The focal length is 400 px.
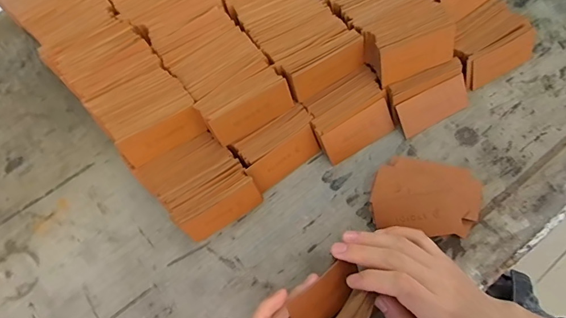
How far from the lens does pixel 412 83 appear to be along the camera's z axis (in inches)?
16.34

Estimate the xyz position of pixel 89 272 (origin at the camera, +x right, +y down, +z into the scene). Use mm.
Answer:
(-196, 115, 412)

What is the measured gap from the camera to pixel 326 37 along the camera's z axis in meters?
0.395

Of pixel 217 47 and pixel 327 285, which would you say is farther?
pixel 217 47

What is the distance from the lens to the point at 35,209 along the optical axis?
43.8cm

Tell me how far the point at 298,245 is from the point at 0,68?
1.370 feet

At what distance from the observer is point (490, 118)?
17.05 inches

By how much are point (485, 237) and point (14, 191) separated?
1.632 ft

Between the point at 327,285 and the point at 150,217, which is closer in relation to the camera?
the point at 327,285

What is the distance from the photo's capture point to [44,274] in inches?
16.37

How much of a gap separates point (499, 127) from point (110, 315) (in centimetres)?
44.4

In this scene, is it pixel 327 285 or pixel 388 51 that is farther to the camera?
pixel 388 51

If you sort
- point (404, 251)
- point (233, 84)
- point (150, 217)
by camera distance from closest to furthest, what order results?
point (404, 251), point (233, 84), point (150, 217)

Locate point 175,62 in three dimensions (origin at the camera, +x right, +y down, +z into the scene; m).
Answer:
(-0.106, -0.095, 0.399)

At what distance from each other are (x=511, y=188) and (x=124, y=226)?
0.401 meters

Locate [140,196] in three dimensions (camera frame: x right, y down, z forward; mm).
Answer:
(-152, 40, 435)

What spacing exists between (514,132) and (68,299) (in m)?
0.491

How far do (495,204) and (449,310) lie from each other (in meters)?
0.147

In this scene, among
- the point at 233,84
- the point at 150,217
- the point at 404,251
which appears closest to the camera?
the point at 404,251

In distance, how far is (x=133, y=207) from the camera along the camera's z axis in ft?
1.416

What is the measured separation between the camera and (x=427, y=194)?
384 mm

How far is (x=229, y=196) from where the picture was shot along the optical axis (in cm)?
39.4

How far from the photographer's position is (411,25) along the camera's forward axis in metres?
0.393
